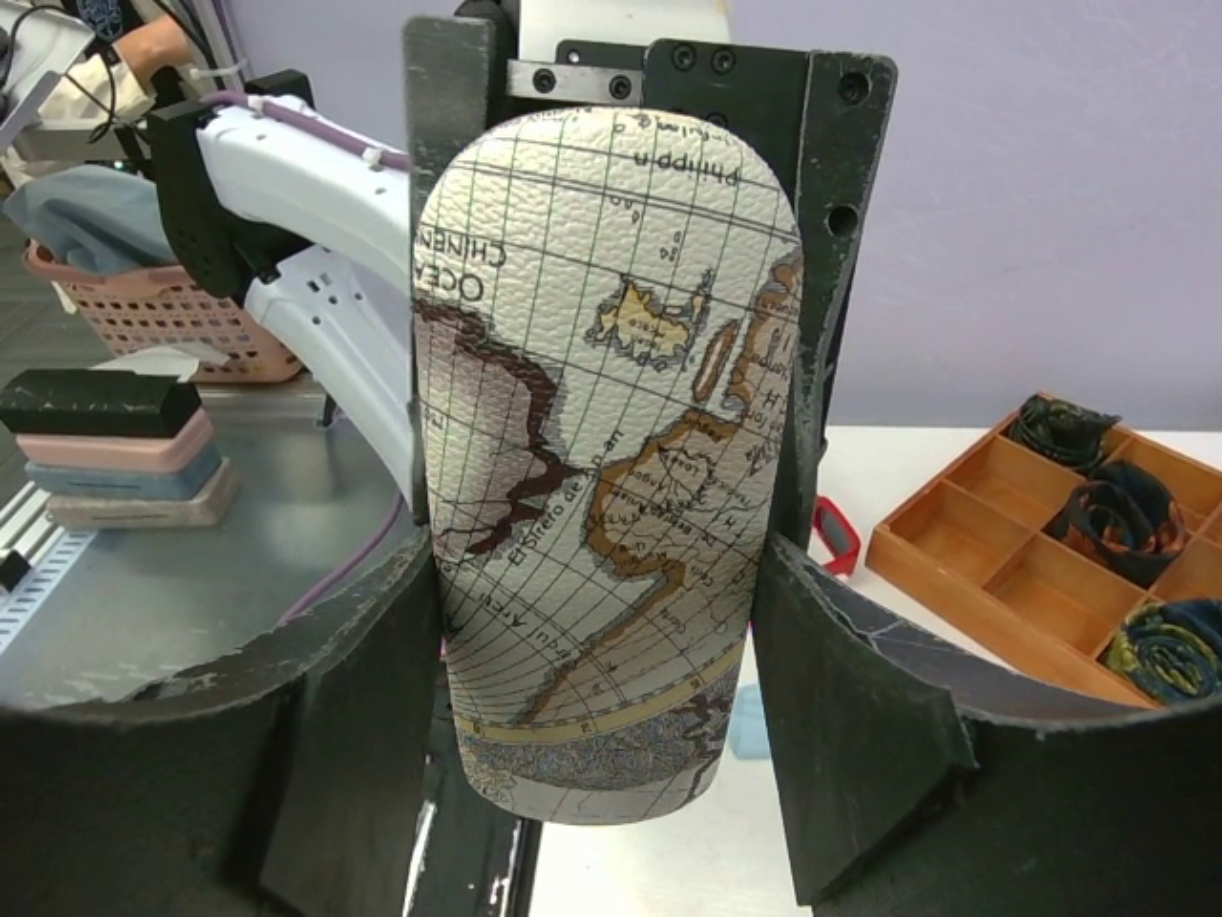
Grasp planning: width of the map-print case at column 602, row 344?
Edge to edge, the map-print case at column 602, row 344 spans 5.6 cm.
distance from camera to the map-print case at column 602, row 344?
The depth at the map-print case at column 602, row 344 is 10.6 cm.
